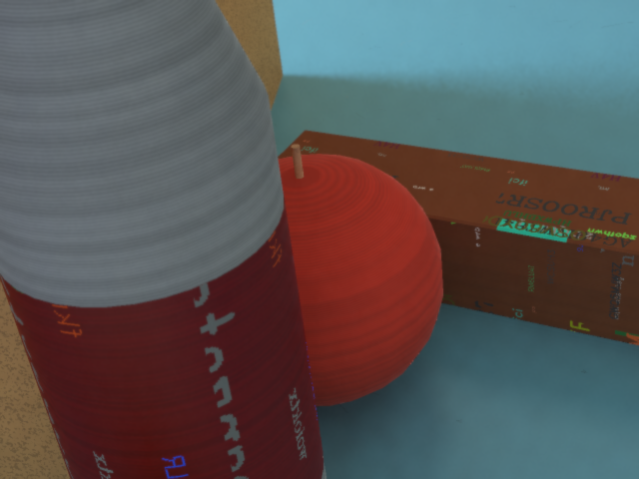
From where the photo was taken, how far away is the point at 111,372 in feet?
0.638

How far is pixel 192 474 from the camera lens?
0.690ft

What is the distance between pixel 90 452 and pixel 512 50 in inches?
15.02

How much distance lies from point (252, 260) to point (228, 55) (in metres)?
0.039

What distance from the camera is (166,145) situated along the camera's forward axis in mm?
174

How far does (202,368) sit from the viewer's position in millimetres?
197

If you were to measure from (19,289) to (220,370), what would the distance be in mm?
41

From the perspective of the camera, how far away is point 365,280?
282mm

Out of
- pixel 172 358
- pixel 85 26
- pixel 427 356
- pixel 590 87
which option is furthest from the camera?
pixel 590 87

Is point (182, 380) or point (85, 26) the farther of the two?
point (182, 380)

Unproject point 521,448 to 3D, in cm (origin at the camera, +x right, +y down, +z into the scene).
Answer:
(6.0, 6.2, 30.0)

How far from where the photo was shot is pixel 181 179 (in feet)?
0.576

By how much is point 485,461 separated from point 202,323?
0.136 metres

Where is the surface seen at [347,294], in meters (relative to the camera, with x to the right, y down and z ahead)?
(0.008, 0.015, 0.280)

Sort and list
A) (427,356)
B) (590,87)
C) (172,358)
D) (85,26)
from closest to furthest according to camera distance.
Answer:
(85,26), (172,358), (427,356), (590,87)

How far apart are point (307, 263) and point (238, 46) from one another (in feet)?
0.326

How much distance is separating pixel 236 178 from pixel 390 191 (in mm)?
122

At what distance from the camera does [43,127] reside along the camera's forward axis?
17.0cm

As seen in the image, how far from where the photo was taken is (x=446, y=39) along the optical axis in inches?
21.80

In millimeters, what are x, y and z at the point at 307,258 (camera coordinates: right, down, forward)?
(-3, 5, 280)

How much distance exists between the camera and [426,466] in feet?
0.979

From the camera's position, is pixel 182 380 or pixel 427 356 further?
pixel 427 356

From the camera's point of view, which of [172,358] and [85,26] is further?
[172,358]
